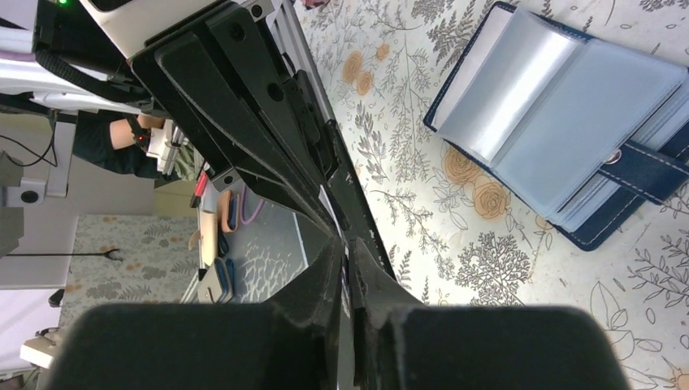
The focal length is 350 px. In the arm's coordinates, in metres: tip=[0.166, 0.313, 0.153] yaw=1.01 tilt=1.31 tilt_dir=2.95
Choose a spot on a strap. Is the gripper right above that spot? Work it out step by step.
Strap: at (649, 174)
Going straight down, the gripper lands at: (524, 258)
Error right in the image ≈ 0.077 m
Error up in the image ≈ 0.034 m
Image right, in the arm's axes = (cos(yaw), sin(yaw)) = (cos(1.01), sin(1.01)) = (0.532, 0.847)
Image up, in the arm's axes = (-sin(yaw), cos(yaw)) = (-0.847, 0.532)
Move = error right × image right + error up × image up = 0.077 × (0.532, 0.847) + 0.034 × (-0.847, 0.532) = (0.012, 0.083) m
New position = tip + move = (0.166, 0.313) + (0.012, 0.083) = (0.178, 0.396) m
Length of the move = √(0.012² + 0.083²) = 0.084 m
Lined up (within 0.02 m)? 0.084 ≥ 0.02, so no
